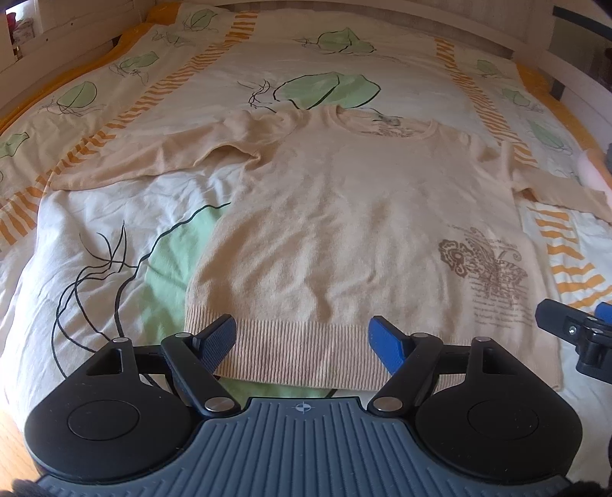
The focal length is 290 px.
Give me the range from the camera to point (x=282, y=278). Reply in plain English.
Roughly 25.0 centimetres from the viewpoint.

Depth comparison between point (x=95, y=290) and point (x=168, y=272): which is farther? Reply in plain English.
My answer is point (x=168, y=272).

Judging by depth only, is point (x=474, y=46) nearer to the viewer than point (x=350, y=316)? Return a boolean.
false

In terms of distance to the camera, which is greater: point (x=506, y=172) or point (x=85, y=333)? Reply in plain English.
Probably point (x=506, y=172).

